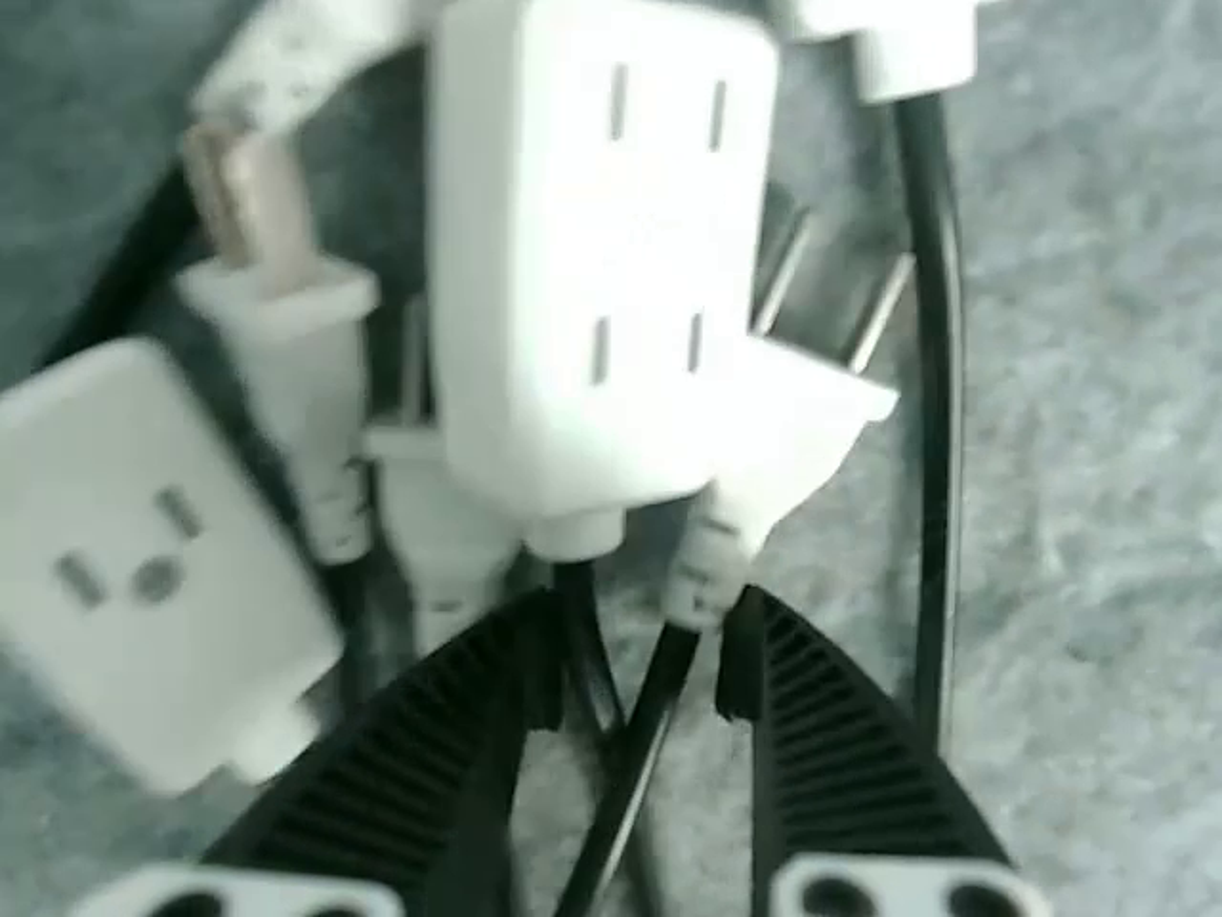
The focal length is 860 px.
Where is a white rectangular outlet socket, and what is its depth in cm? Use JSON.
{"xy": [600, 167], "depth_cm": 8.0}
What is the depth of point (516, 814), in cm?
13.9
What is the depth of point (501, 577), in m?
0.122
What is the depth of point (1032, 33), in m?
0.096
